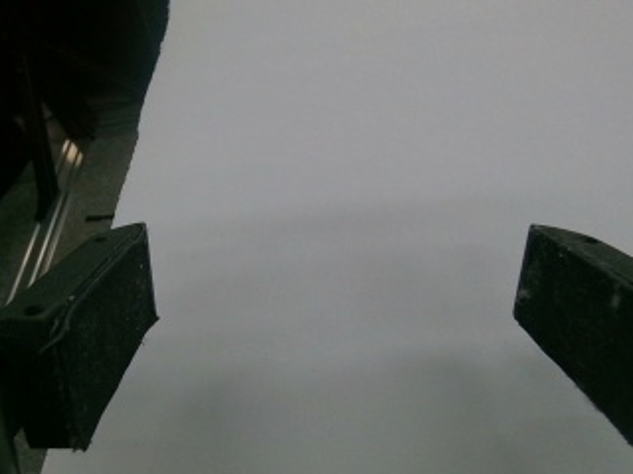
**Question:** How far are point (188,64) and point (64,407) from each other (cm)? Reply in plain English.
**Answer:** Taking depth into account, point (188,64) and point (64,407) are 27.1 cm apart.

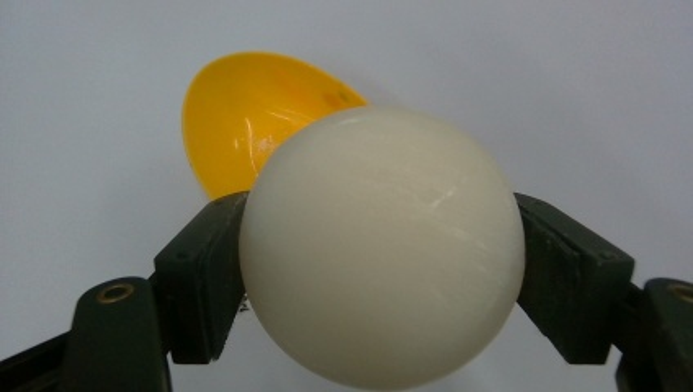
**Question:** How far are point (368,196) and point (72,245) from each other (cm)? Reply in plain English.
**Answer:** Taking depth into account, point (368,196) and point (72,245) are 20.8 cm apart.

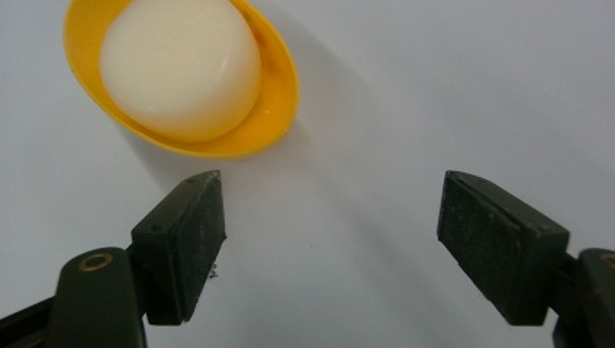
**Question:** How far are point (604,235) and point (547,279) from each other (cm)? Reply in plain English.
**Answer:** Taking depth into account, point (604,235) and point (547,279) are 12.1 cm apart.

